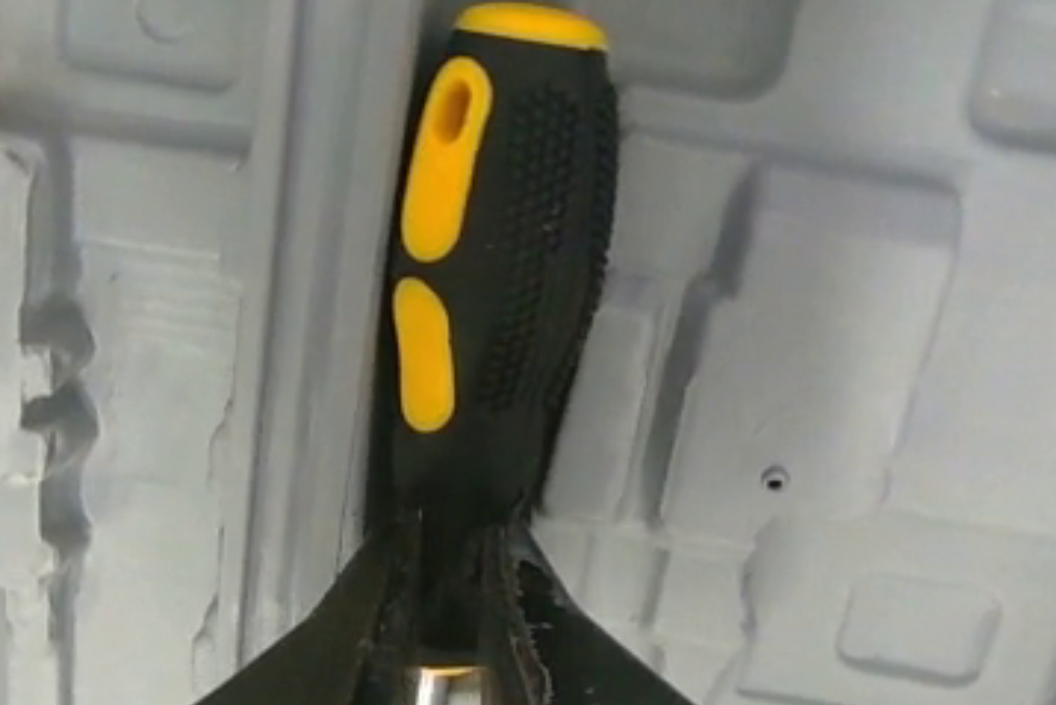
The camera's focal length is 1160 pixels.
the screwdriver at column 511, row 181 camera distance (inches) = 4.9
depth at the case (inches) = 5.7
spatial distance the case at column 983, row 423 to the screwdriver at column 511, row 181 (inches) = 2.7
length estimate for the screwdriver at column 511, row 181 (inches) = 3.1
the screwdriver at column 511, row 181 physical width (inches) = 0.9
